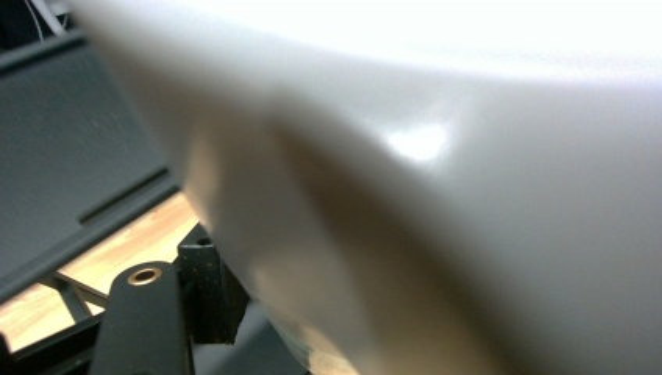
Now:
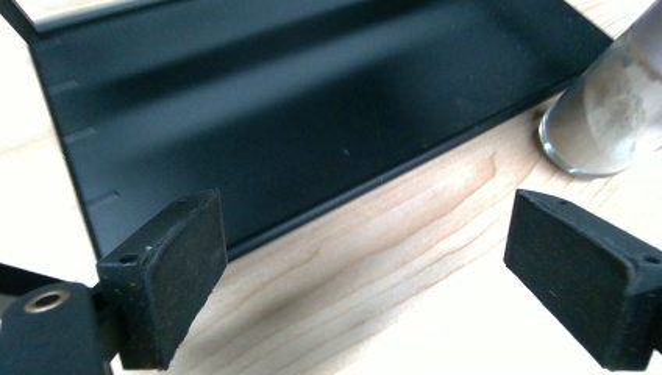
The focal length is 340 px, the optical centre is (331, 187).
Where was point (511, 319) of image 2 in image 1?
out of view
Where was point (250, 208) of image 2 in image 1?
out of view
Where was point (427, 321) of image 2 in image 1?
out of view
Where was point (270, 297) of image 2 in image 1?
out of view
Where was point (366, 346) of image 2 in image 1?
out of view
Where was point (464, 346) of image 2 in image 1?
out of view
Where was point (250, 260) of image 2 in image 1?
out of view
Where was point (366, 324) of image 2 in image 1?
out of view
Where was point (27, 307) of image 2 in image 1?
on the gripper
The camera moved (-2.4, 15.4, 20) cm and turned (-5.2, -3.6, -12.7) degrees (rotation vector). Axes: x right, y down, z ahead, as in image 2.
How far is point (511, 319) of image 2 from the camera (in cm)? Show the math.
Match in image 1: out of view, so can't triangulate
Estimated depth: about 18.4 cm
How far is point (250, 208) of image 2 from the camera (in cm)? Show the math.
Match in image 1: out of view, so can't triangulate
Estimated depth: about 19.2 cm
